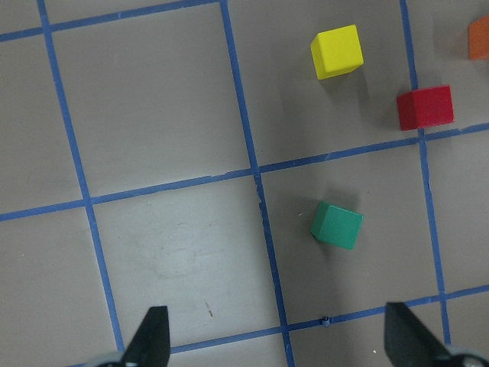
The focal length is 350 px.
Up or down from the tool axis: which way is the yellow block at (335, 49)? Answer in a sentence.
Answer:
To aim directly at the yellow block at (335, 49), the end effector must shift, in its own frame, up.
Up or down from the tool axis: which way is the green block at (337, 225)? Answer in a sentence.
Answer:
To aim directly at the green block at (337, 225), the end effector must shift, in its own frame, down.
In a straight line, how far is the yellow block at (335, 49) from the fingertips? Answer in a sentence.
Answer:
The distance separating the yellow block at (335, 49) from the fingertips is 15 in.
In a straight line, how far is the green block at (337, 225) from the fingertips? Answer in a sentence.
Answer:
The distance separating the green block at (337, 225) from the fingertips is 13 in.
